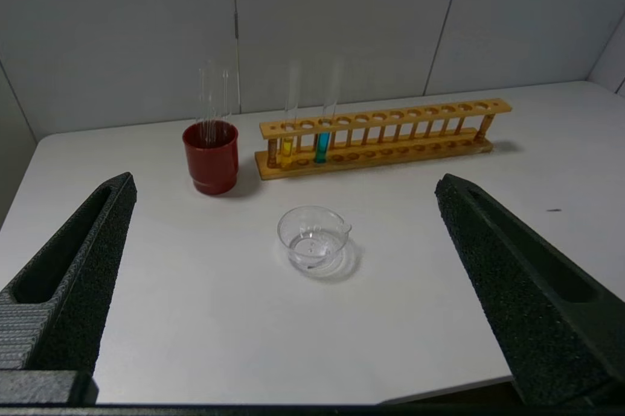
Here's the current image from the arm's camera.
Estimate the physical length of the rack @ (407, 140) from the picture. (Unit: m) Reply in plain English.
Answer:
Probably 0.391 metres.
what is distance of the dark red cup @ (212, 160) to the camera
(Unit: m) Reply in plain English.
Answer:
The dark red cup @ (212, 160) sits about 0.558 metres away.
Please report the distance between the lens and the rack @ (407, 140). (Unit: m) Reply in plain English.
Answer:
About 0.660 metres.
